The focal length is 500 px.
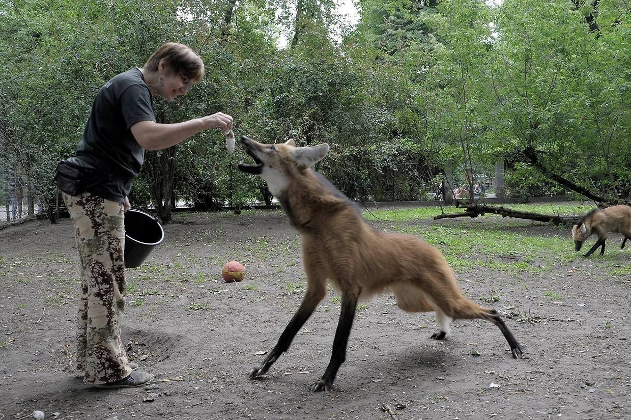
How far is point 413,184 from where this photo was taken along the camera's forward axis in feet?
59.3

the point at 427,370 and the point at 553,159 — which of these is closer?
the point at 427,370

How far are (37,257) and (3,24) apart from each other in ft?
32.5

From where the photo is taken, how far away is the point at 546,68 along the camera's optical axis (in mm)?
9599

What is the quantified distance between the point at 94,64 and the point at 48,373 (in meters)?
6.61

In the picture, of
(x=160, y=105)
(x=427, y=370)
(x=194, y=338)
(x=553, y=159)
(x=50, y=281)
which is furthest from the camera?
(x=553, y=159)

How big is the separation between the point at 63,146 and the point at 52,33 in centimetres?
418

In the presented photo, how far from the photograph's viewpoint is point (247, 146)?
118 inches

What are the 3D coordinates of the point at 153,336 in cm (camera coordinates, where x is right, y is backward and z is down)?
(-130, -402, 102)

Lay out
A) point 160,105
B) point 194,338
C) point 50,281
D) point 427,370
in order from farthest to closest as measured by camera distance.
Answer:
point 160,105, point 50,281, point 194,338, point 427,370

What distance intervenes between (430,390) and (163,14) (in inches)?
318

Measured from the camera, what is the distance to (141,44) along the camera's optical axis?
8506 millimetres

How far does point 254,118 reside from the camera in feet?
32.4

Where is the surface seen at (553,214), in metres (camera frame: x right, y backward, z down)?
(6.10, -12.87, 0.10)

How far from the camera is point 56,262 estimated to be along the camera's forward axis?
712 centimetres

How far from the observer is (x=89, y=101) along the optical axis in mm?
8473

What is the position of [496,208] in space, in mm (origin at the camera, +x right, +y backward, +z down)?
(3970, -11001, -22)

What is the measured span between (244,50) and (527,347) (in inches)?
413

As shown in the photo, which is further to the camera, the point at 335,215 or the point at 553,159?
the point at 553,159

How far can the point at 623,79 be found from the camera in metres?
8.67

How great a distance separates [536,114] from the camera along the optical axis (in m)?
9.46

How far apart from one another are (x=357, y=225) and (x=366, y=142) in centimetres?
950
